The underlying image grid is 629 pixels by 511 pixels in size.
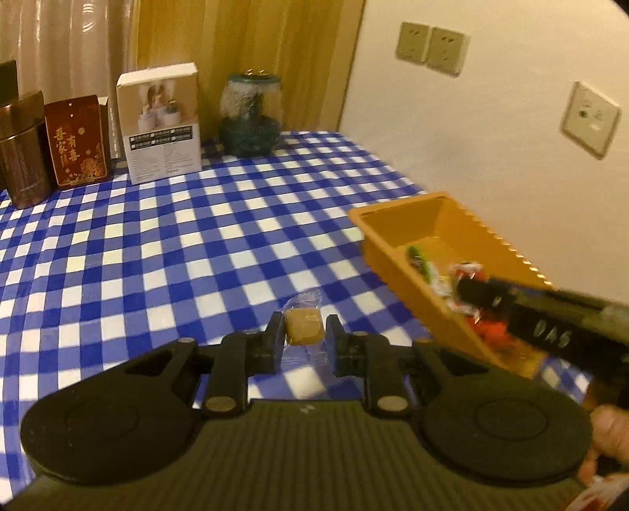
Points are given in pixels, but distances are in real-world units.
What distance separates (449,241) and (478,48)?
35.9cm

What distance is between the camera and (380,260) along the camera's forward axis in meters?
0.337

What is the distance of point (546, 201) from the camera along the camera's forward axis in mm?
348

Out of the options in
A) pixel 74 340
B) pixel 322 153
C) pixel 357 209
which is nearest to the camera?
pixel 74 340

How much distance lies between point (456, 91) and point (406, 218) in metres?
0.290

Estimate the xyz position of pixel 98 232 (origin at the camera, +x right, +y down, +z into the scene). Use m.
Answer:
(-0.299, -0.023, 0.345)

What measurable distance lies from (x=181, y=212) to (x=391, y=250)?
0.299m

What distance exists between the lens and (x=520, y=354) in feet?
0.812

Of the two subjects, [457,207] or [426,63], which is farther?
[426,63]

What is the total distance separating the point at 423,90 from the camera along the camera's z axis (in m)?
0.505

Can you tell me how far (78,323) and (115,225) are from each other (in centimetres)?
17.2

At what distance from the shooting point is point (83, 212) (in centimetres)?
37.0

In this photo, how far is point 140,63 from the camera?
41.6cm

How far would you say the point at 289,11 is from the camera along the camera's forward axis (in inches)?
19.04

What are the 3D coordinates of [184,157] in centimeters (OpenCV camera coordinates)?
(-21.4, -16.0, 46.9)

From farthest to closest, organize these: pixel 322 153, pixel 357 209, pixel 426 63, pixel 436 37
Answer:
pixel 322 153, pixel 426 63, pixel 436 37, pixel 357 209

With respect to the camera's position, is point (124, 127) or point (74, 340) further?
point (124, 127)

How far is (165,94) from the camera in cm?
37.8

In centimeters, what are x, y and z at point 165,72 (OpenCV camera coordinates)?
(-23.1, -29.0, 37.7)

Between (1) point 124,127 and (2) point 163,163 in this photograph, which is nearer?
(1) point 124,127

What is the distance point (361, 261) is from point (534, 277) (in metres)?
0.257

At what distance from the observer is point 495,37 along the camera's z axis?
1.060ft

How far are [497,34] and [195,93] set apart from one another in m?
0.528
